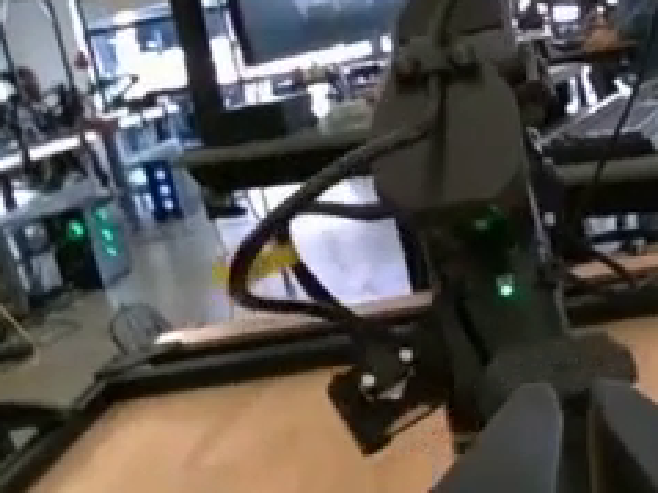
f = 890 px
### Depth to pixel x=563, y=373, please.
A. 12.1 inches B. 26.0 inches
A.

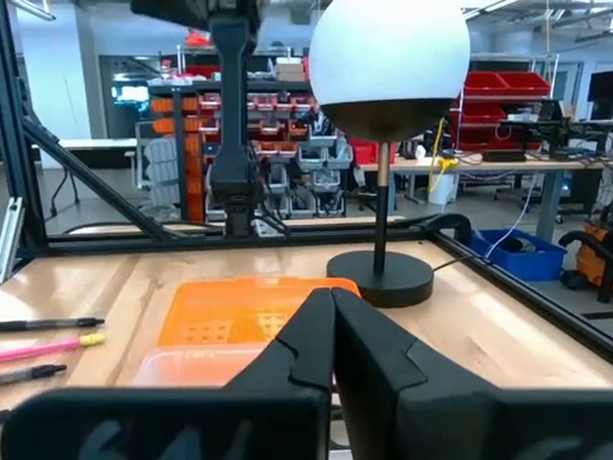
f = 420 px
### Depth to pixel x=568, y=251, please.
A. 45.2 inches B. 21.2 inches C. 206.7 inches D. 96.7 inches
D.

